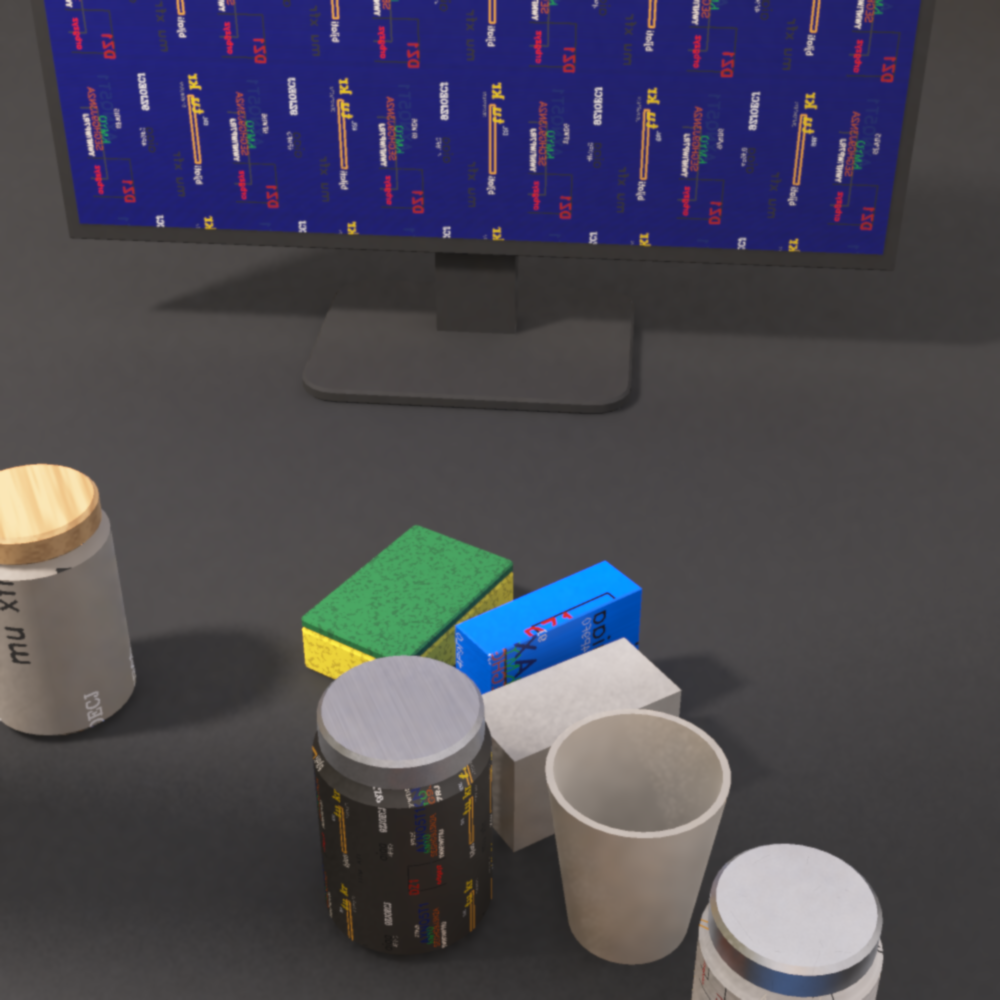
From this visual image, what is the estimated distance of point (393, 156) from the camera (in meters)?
1.007

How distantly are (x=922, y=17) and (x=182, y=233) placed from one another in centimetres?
49.7

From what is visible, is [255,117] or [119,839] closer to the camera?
[119,839]

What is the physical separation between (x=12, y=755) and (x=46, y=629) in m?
0.074

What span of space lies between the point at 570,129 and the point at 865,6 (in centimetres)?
19.3

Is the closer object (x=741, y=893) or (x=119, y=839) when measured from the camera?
(x=741, y=893)

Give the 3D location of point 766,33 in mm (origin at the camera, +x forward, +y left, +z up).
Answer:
(941, -162, 284)

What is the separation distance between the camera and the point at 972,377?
105.1 centimetres

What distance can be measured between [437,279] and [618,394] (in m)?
0.155

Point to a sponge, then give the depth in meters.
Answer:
[405,603], 0.786 meters

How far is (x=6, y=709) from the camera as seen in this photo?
0.742 m

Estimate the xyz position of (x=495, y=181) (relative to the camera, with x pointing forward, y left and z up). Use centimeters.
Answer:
(101.0, 0.3, 20.8)

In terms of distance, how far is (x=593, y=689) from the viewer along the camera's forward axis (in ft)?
2.288

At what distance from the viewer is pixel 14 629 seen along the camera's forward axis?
27.88 inches

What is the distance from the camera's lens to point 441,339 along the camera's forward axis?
1.075 m

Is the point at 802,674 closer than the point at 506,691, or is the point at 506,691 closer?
the point at 506,691

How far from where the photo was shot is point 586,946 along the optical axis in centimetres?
64.2

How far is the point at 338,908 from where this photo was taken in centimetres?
63.7
